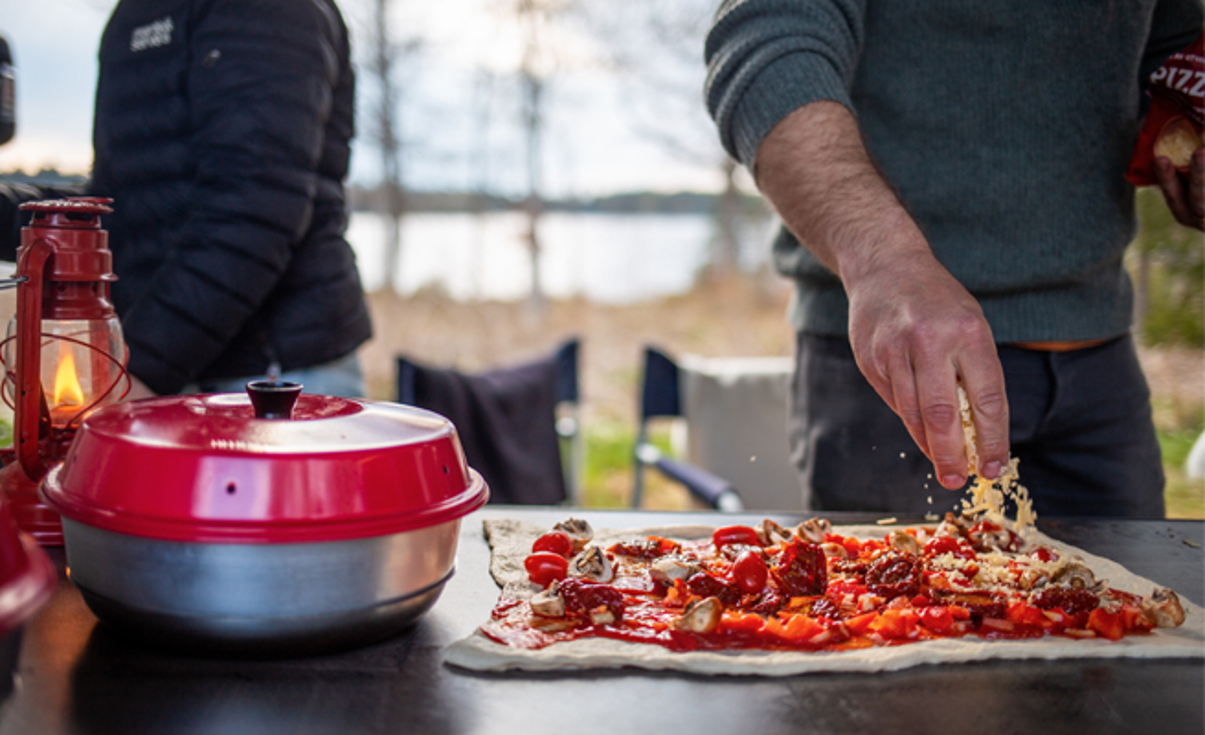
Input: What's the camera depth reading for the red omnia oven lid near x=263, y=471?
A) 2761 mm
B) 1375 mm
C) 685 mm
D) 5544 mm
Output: C
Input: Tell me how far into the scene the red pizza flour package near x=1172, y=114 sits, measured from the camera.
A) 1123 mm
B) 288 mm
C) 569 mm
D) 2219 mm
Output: A
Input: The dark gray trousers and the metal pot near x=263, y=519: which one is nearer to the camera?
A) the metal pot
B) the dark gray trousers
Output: A
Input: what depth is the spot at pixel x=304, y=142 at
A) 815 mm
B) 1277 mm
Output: B
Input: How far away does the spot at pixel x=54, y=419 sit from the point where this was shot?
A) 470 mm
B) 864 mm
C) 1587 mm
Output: B
